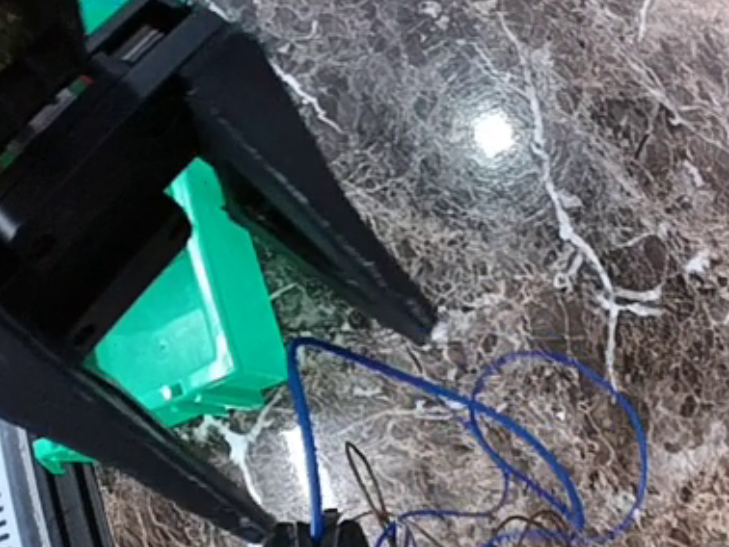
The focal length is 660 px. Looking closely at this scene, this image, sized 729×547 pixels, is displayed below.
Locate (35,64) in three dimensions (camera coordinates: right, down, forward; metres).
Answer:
(-0.070, -0.044, 0.124)

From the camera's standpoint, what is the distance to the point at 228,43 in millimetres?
139

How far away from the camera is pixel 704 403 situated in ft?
0.93

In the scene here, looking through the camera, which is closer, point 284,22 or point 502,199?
point 502,199

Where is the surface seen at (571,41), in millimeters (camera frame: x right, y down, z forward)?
(121, -131, 353)

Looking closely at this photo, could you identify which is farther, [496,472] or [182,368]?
[182,368]

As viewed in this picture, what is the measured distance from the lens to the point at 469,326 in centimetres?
33.7

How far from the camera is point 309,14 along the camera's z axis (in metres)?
0.43

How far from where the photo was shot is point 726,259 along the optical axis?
11.60 inches

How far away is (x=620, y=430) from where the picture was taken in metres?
0.30

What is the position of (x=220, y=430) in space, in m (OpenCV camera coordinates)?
(-0.083, 0.093, 0.374)

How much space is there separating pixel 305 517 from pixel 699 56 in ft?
1.08

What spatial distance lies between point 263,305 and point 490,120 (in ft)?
0.54

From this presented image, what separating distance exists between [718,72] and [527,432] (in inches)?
8.52

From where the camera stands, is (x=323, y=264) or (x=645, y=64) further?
(x=645, y=64)

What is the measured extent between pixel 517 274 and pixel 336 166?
0.418 ft

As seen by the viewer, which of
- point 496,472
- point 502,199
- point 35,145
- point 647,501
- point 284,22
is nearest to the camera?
point 35,145

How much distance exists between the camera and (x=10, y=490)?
42.1 cm

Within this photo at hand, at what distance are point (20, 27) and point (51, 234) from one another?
2.12 inches

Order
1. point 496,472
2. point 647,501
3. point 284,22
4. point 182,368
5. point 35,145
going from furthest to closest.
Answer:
point 284,22
point 182,368
point 496,472
point 647,501
point 35,145

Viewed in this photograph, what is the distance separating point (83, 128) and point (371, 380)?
0.24 meters

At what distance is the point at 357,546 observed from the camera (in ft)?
0.28

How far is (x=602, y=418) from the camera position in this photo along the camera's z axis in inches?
11.85
